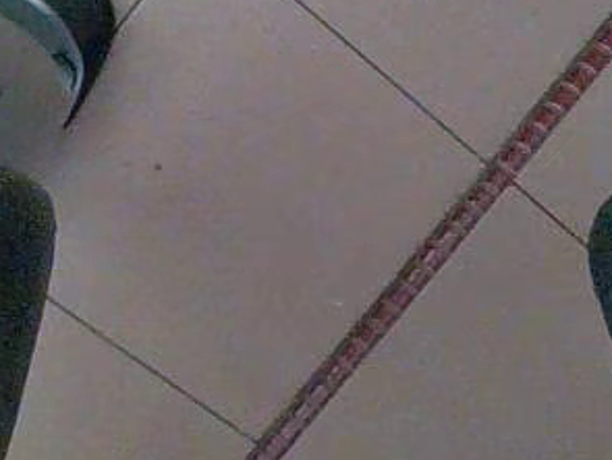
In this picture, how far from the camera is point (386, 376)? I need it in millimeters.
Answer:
It's about 712 mm away.
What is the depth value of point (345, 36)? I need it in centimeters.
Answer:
About 63.0 cm.
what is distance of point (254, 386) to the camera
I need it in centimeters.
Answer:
69.4 cm or so.
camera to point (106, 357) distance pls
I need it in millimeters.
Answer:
Depth: 666 mm.
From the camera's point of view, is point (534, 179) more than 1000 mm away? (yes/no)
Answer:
no
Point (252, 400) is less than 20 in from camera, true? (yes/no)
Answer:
no
